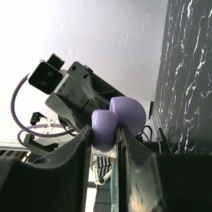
Q1. Estimate the distance that separates the open purple charging case at pixel (105, 128) and the point at (26, 34). I need it in cm. Digits only.
A1. 77.5

Q2. distance camera the open purple charging case at pixel (105, 128)
I need it in cm. Digits only.
A2. 12.7

Q3. Checking: how far is the point at (80, 34) from my camera right now? I need it in cm. Digits only.
A3. 72.0

Q4. Which has the larger depth value, the point at (196, 123) or the point at (26, 34)?
A4. point at (26, 34)

Q5. Need depth of the point at (15, 54) from the camera. I need it in cm. Digits only.
A5. 79.2

